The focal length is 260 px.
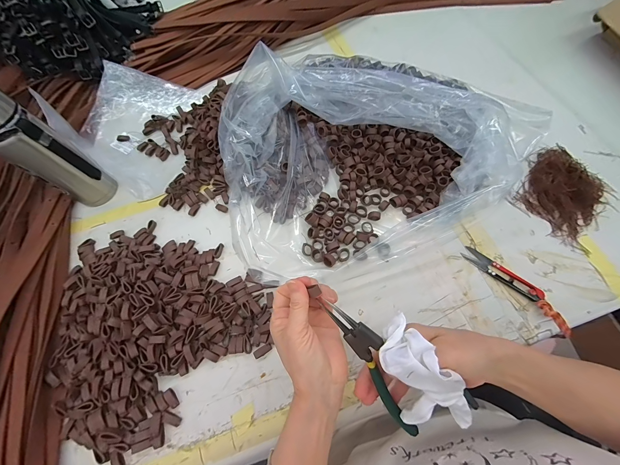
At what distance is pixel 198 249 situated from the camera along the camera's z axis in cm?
41.6

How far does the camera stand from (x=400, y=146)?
1.393 ft

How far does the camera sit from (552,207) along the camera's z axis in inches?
15.49

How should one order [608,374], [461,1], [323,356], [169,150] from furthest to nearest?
[461,1] > [169,150] > [608,374] > [323,356]

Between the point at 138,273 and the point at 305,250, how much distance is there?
0.801ft

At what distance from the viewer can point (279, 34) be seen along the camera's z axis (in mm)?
565

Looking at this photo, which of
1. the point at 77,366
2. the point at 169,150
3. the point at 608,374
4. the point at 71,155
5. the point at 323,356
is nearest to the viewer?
the point at 323,356

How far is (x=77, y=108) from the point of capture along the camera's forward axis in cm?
56.1

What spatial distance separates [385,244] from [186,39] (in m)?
0.593

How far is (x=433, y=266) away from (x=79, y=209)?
59.8 cm

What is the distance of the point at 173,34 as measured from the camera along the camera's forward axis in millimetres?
587

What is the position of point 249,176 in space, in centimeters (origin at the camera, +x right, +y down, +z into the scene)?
(-8.9, -8.3, 38.8)

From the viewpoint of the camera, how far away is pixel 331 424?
24.3 centimetres

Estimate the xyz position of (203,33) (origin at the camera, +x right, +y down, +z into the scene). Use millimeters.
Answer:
(-225, -421, 556)

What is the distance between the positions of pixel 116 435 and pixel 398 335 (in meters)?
0.344

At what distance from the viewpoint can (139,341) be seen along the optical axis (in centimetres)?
34.3

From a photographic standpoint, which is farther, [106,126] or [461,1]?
[461,1]

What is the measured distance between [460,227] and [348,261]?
17.7 cm

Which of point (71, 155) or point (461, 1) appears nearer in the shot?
point (71, 155)

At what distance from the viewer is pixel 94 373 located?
1.082 ft

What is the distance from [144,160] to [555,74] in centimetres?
78.3

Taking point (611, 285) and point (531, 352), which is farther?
point (611, 285)

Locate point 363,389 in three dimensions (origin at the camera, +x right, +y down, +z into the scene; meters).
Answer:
(0.054, 0.159, 0.265)
